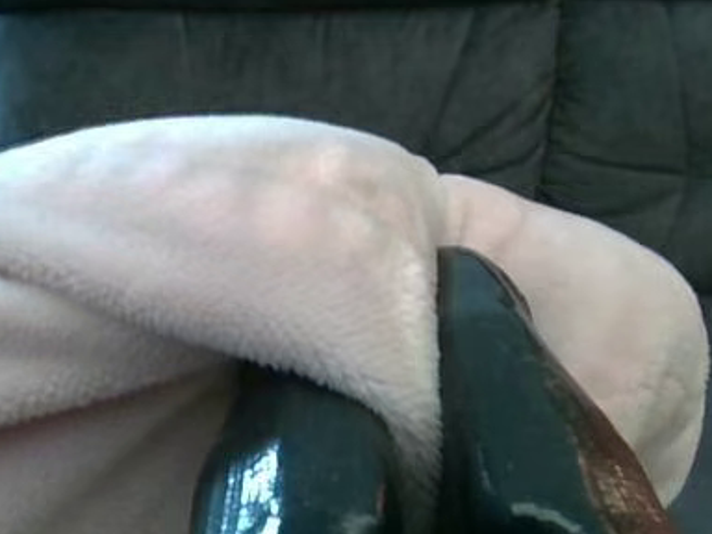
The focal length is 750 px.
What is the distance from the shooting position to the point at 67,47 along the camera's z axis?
0.881 meters

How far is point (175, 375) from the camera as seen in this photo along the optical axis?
7.2 cm

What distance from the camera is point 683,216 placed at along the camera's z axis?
907mm

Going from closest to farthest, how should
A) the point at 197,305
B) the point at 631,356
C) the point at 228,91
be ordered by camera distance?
the point at 197,305
the point at 631,356
the point at 228,91

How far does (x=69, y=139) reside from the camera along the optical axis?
8.4 cm

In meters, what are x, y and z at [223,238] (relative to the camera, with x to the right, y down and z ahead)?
(-0.013, -0.003, 0.071)

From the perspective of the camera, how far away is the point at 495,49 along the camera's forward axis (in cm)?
90.7

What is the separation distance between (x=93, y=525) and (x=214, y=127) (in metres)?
0.046

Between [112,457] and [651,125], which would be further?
[651,125]

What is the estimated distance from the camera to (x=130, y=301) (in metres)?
0.068

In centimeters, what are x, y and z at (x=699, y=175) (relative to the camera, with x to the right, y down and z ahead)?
(39.1, -10.3, 90.5)

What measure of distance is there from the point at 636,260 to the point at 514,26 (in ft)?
2.821

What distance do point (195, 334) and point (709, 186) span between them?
3.087 feet

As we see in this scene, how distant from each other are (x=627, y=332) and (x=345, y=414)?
0.053 m

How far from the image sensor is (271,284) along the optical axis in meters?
0.067

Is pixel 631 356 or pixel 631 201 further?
pixel 631 201

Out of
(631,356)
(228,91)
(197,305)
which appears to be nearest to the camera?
(197,305)

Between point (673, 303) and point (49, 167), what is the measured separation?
0.082 meters

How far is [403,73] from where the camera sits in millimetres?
895

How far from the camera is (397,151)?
0.095 metres

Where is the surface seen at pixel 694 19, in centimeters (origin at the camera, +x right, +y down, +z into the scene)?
(37.7, -27.6, 90.2)

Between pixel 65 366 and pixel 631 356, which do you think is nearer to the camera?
pixel 65 366
